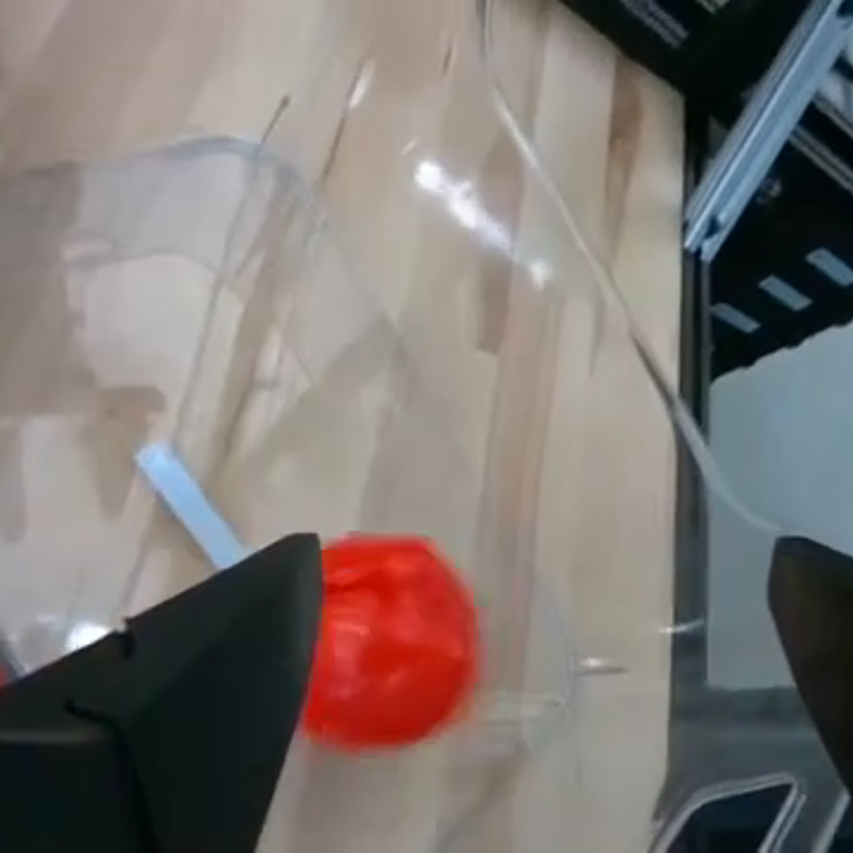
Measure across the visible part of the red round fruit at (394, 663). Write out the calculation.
True size ≈ 5.2 cm
Edges: (384, 749), (410, 537)
Size in pixels = √((410 − 384)² + (749 − 537)²) = 214 px
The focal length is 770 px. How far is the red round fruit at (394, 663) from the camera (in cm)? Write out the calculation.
Distance = focal length × true size ÷ size in pixels = 770 × 5.2 ÷ 214 = 18.7 cm
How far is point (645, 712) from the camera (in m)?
0.288
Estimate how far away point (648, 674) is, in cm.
29.4
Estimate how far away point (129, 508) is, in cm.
20.8
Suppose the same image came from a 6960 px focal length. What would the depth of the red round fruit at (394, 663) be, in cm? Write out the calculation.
Distance = focal length × true size ÷ size in pixels = 6960 × 5.2 ÷ 214 = 169.1 cm
